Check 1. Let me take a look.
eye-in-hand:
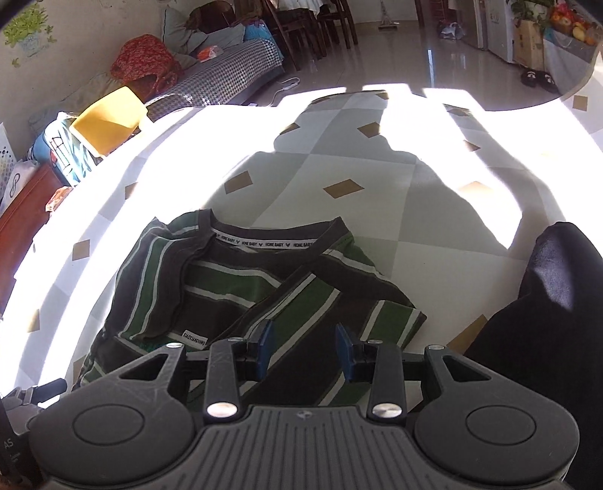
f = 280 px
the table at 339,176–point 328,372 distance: 10.8 inches
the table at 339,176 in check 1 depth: 14.9 inches
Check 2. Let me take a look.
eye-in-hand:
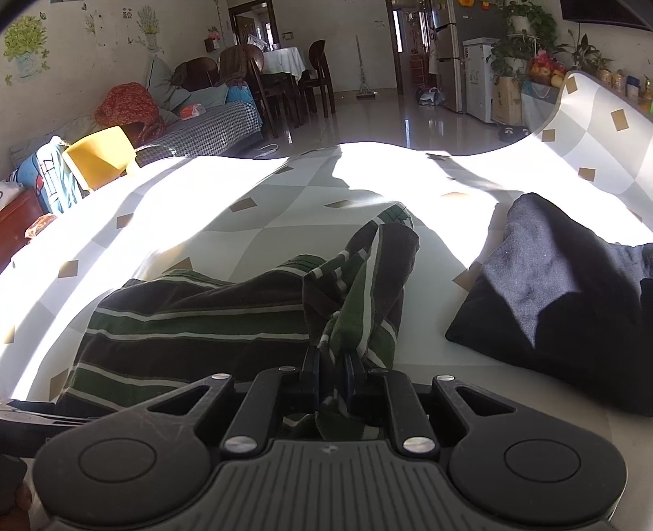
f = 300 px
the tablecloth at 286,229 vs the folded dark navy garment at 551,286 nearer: The folded dark navy garment
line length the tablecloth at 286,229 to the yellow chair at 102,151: 31.7 inches
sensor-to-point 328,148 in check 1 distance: 17.1 inches
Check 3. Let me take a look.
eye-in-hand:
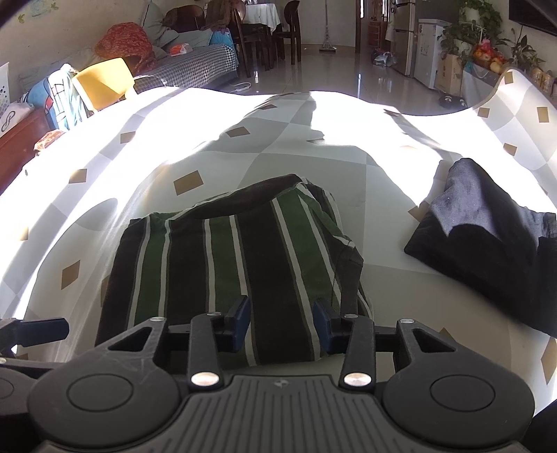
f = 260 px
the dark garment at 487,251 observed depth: 8.9 inches
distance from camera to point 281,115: 22.3 inches
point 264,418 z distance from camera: 1.8 inches
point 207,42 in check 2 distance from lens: 88.2 inches
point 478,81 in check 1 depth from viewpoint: 45.8 inches
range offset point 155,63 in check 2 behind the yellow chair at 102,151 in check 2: 32.6 inches
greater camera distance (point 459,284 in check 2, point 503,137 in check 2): Point 503,137 in check 2
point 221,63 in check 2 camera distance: 69.1 inches
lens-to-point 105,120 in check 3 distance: 22.1 inches
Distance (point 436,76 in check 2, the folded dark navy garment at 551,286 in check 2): 142.3 inches
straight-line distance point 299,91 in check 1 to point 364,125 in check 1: 48.5 inches
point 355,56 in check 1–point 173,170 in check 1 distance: 84.1 inches
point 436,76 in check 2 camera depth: 107.3 inches
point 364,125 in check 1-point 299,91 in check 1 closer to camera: Point 364,125 in check 1
